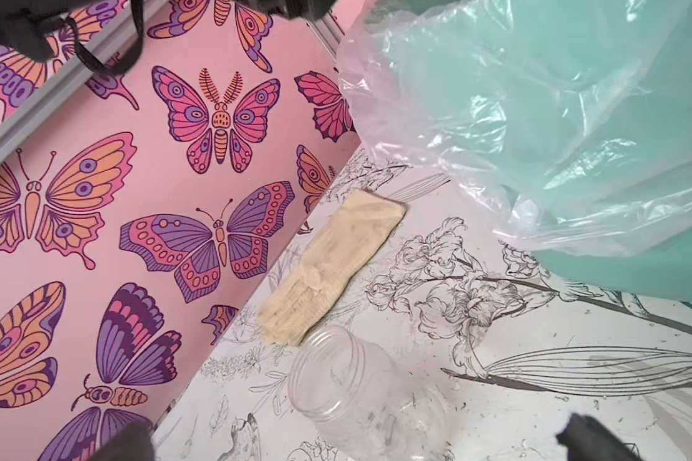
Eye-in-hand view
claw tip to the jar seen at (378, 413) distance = 8.5 inches
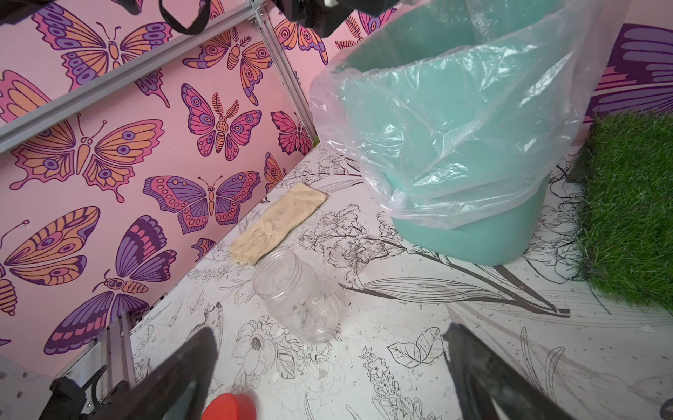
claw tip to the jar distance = 7.8 inches
